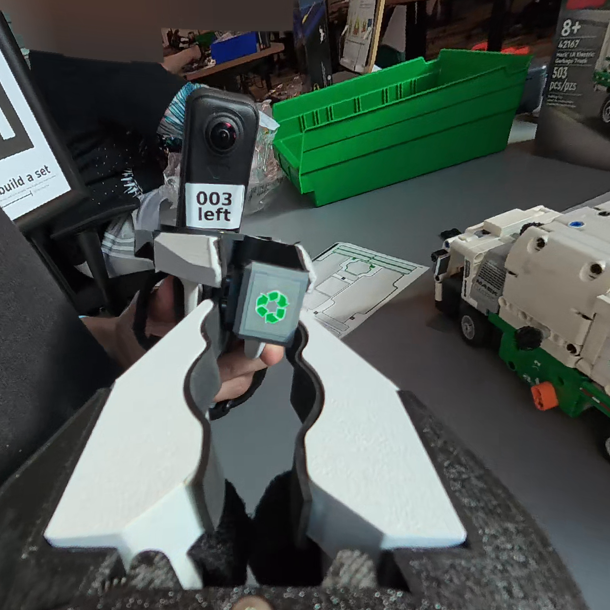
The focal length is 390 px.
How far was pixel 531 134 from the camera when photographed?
61.9 centimetres

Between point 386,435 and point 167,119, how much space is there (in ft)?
3.580

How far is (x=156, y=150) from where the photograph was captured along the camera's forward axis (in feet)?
3.455

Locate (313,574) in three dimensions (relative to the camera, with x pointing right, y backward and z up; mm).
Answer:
(3, -186, -139)

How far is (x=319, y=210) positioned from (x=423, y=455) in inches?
19.88

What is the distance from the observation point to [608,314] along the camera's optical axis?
0.621ft

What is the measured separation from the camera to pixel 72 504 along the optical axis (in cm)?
5.9

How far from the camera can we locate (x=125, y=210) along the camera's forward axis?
37.67 inches

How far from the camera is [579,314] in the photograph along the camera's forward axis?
0.684ft

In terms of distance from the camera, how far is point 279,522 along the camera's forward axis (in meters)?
0.208

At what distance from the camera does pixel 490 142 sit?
580mm

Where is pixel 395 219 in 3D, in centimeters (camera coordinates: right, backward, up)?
(9.9, -49.3, 9.4)

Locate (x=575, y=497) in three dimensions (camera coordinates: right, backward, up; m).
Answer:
(0.135, -0.206, -0.100)

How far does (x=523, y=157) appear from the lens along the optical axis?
562mm
